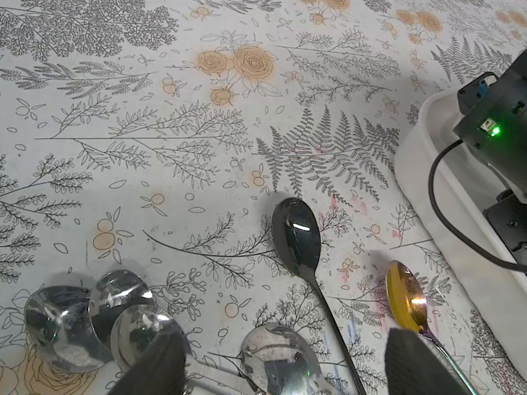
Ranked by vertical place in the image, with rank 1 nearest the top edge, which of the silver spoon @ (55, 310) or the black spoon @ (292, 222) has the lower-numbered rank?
the black spoon
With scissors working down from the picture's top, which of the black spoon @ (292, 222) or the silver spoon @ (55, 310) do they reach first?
the black spoon
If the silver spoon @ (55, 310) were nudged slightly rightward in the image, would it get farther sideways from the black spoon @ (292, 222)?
no
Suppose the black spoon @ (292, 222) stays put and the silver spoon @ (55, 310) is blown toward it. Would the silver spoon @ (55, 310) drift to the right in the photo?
yes
